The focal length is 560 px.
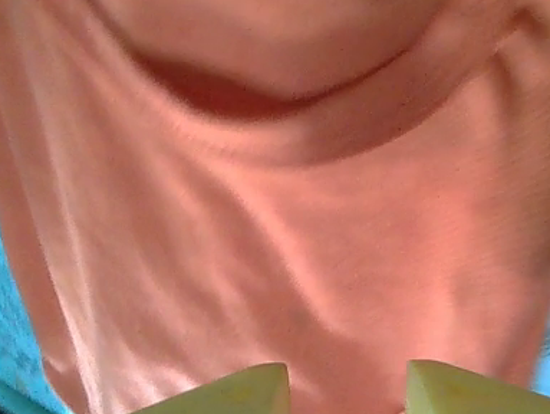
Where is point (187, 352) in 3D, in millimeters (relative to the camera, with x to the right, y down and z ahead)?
(-28, 48, 193)

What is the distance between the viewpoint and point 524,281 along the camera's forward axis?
12.1 centimetres

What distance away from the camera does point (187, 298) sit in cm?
18.2

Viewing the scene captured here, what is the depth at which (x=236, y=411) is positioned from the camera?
0.250 feet

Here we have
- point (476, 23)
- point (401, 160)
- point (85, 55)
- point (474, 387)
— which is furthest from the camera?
point (85, 55)

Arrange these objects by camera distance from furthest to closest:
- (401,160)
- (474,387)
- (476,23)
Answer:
(401,160) > (476,23) > (474,387)

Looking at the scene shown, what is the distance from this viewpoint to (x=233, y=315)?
0.17m

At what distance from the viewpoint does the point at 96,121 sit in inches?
6.85

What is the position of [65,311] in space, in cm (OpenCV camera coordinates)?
(-8.6, 4.3, 24.5)

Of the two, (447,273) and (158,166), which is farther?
(158,166)

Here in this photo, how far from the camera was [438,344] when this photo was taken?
0.464 feet

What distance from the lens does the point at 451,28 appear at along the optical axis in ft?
0.33

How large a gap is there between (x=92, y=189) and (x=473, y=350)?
0.12 meters

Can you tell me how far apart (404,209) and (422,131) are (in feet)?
0.07

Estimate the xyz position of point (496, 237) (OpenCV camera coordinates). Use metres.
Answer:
(0.048, 0.007, 0.118)

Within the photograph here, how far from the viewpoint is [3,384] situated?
16.34 inches

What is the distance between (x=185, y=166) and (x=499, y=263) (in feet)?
0.28

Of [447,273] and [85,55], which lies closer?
[447,273]

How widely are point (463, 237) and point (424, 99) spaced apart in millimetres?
33

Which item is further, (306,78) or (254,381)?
(306,78)

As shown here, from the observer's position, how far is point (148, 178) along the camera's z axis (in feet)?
0.56

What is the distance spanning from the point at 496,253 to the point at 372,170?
33mm
